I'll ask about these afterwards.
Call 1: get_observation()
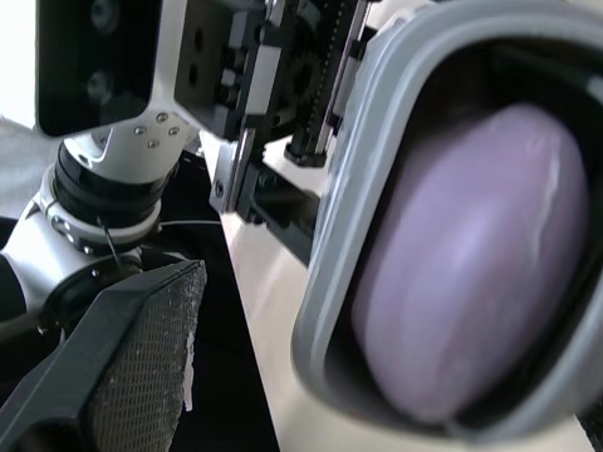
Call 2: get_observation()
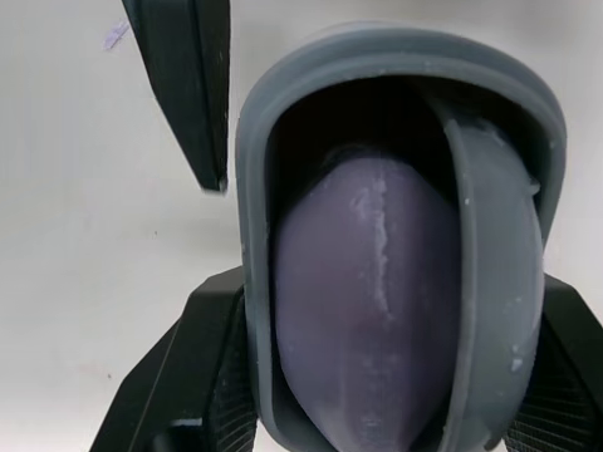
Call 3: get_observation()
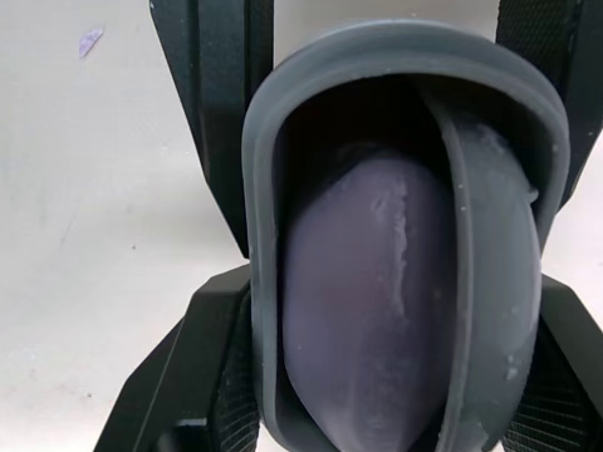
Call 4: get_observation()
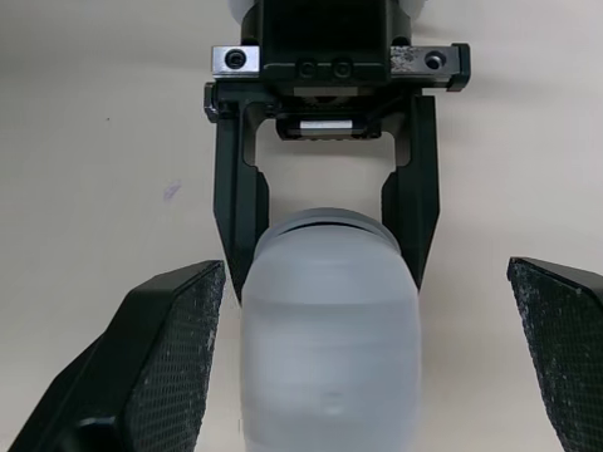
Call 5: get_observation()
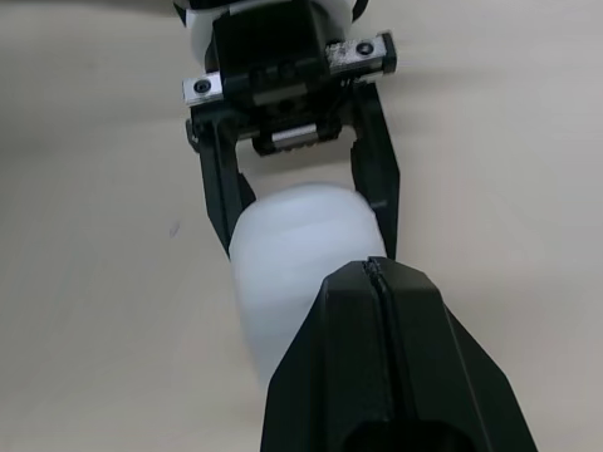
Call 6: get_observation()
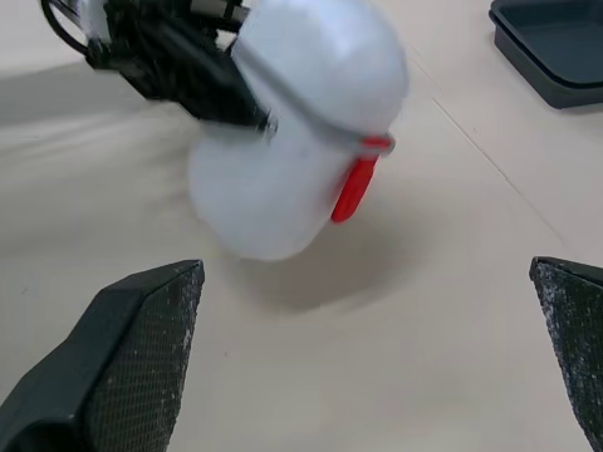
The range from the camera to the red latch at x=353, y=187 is 0.212 m.
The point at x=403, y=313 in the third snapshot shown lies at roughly 0.056 m from the camera.
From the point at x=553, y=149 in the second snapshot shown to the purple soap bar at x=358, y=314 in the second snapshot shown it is 0.037 m.
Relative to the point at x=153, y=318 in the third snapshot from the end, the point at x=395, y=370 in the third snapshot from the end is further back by 0.043 m.
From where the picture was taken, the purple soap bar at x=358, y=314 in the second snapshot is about 0.056 m away.
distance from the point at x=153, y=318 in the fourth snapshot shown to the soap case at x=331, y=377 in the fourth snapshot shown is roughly 0.052 m
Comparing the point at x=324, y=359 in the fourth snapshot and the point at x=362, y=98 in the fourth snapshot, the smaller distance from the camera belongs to the point at x=324, y=359 in the fourth snapshot.
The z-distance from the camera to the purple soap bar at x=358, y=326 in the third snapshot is 0.057 m.
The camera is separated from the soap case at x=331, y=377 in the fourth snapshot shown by 0.109 m.
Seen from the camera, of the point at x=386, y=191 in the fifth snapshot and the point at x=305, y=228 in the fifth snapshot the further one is the point at x=386, y=191 in the fifth snapshot.
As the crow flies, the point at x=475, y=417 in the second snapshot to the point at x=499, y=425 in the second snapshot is 0.004 m.
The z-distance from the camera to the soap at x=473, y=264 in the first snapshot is 0.053 m.
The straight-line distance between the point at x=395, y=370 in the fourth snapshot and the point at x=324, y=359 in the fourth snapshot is 0.017 m.
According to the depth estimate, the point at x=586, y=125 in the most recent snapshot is 0.373 m from the camera.
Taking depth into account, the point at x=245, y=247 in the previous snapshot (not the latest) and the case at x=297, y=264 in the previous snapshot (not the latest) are 0.016 m apart.
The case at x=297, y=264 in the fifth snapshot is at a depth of 0.121 m.
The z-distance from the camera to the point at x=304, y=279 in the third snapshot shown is 0.062 m.
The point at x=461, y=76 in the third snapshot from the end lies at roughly 0.148 m from the camera.
